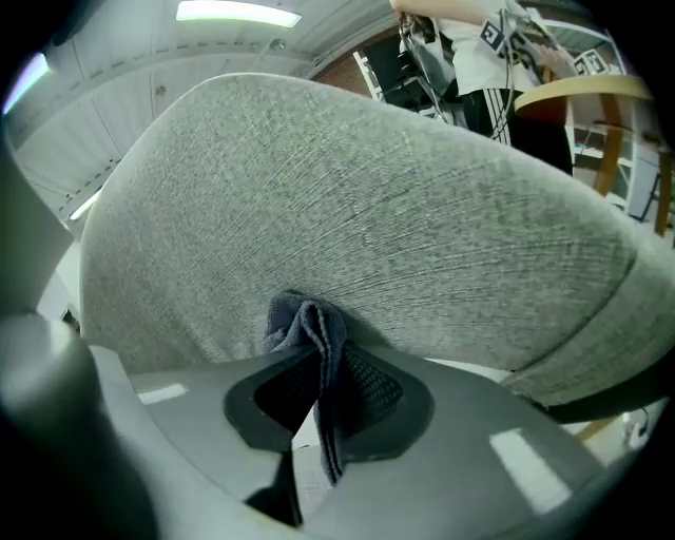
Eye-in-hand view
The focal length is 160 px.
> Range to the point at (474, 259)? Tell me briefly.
Estimated at 6.1 cm.
